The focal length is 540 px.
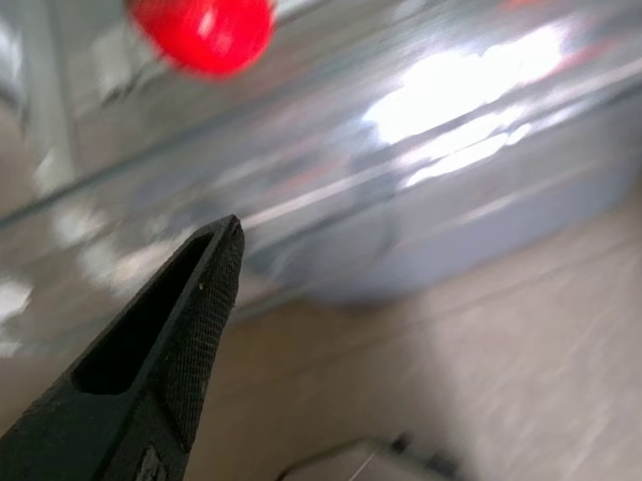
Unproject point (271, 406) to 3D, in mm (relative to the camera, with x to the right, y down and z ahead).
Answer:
(-106, 363, 1206)

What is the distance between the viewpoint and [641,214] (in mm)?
1029

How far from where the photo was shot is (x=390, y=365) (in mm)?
1134

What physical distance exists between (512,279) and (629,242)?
9.89 inches

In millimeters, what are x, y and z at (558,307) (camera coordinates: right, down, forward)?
(480, 136, 1039)

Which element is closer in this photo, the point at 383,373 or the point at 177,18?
the point at 177,18

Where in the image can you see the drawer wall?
(370,164)

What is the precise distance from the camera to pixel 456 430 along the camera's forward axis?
104.7cm

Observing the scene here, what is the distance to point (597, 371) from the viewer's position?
3.208 ft

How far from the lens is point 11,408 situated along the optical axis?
1340 mm

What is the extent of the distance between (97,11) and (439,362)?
89.0 cm

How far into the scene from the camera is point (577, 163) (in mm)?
745

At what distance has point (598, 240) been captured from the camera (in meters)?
1.05

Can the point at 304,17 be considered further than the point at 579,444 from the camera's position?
No

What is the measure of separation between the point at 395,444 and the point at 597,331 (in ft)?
1.53

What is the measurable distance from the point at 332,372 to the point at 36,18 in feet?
2.98

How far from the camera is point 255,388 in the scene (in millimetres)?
1231

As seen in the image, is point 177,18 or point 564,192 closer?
point 177,18
